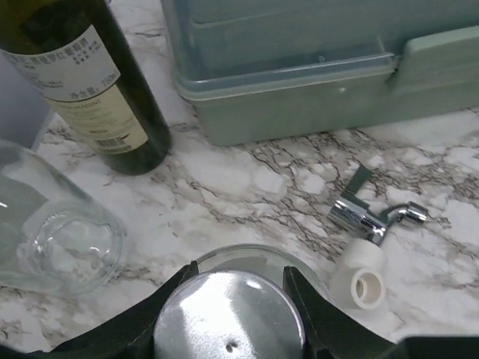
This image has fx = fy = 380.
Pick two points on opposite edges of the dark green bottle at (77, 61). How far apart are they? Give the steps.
True size ≈ 6.9 cm
Edges: (42, 94), (117, 25)
Apparent size = √((117 - 42)² + (94 - 25)²) = 102 px
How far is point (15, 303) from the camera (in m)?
0.356
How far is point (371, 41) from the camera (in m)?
0.269
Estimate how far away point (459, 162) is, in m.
0.379
